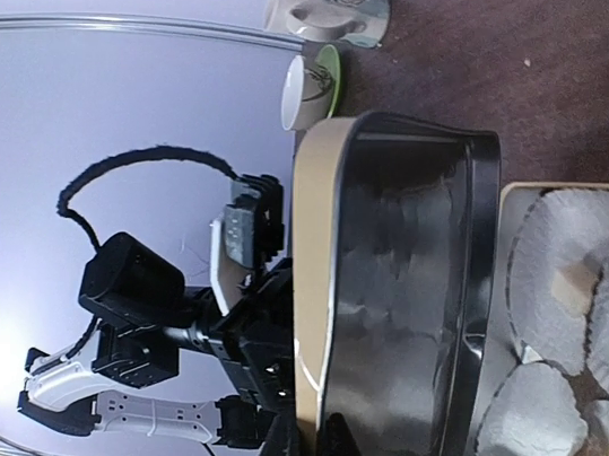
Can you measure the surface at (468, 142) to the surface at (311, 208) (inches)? approx. 3.7 in
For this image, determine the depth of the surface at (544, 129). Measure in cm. approx. 20.6 cm
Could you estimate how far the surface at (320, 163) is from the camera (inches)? approx. 2.6 in
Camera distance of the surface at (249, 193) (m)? approx. 0.215 m
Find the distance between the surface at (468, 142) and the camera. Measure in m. approx. 0.134 m
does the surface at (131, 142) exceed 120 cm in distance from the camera no
